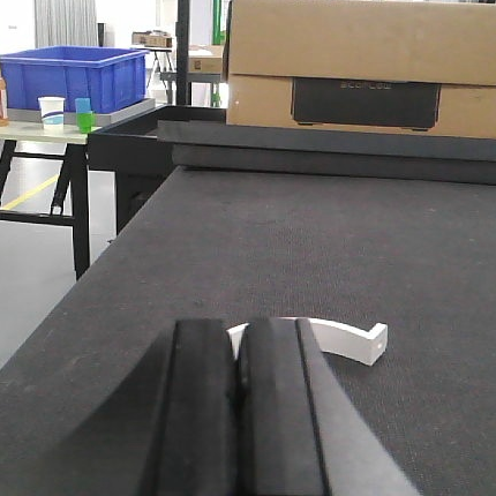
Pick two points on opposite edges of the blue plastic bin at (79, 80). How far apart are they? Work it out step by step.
Physical size ≈ 48.6 cm
Opposite edges: (6, 86), (145, 75)
Apparent size = √((145 − 6)² + (86 − 75)²) = 139 px
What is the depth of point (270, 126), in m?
1.043
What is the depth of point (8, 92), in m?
1.723
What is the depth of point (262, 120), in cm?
104.4
